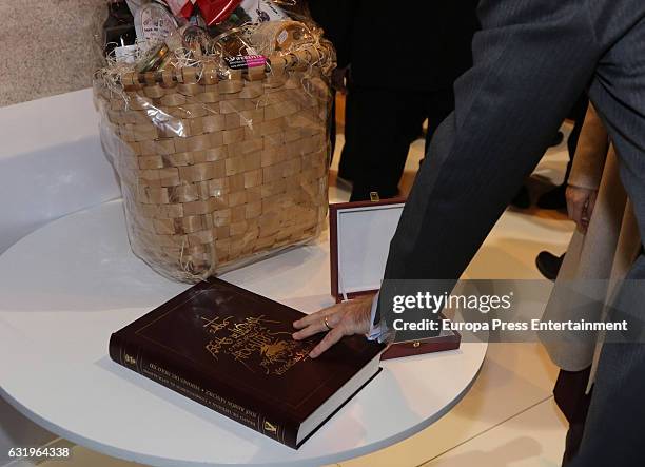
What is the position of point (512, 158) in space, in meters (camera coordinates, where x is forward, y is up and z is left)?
(0.75, 0.07, -0.19)

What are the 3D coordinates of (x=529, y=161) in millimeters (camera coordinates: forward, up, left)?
(753, 71, -205)

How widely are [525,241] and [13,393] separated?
1.99 meters

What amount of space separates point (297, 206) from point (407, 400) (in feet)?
1.17

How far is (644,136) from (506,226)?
200 centimetres

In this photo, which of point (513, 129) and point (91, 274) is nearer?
point (513, 129)

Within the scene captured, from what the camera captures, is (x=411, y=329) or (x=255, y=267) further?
(x=255, y=267)

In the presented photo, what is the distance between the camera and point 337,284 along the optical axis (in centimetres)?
107

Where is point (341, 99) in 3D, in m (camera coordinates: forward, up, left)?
(3.75, 0.66, -0.10)

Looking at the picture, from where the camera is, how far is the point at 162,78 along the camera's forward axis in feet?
3.13

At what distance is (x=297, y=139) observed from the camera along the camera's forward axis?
110 centimetres

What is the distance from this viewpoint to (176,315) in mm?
995

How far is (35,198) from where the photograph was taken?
126 centimetres

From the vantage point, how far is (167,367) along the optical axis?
907 millimetres

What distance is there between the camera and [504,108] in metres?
0.71

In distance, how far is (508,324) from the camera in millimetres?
2344

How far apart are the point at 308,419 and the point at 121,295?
38 cm

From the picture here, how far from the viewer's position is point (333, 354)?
934 millimetres

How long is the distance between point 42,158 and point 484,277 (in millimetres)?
1499

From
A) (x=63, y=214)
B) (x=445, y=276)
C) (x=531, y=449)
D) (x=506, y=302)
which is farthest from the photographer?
(x=506, y=302)

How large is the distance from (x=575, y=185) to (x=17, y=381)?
109cm

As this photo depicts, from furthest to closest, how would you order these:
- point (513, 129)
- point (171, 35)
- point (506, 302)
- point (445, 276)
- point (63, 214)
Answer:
point (506, 302) → point (63, 214) → point (171, 35) → point (445, 276) → point (513, 129)

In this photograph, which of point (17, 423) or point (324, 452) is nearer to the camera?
point (324, 452)
